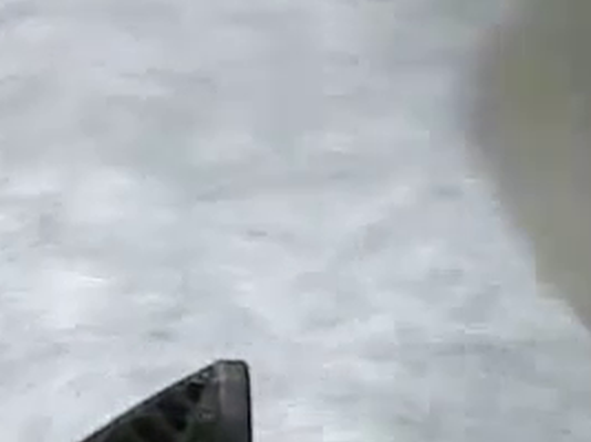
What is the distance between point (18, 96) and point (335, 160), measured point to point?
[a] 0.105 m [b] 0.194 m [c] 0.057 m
[c] 0.057 m
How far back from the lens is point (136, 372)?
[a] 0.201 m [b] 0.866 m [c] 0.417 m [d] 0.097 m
[a] 0.201 m
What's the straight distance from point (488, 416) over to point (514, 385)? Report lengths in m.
0.009 m
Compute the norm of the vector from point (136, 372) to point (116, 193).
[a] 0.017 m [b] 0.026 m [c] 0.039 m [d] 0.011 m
[c] 0.039 m
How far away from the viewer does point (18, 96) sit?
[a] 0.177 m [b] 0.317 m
[a] 0.177 m
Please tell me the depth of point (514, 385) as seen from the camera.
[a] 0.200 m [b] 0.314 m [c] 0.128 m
[a] 0.200 m
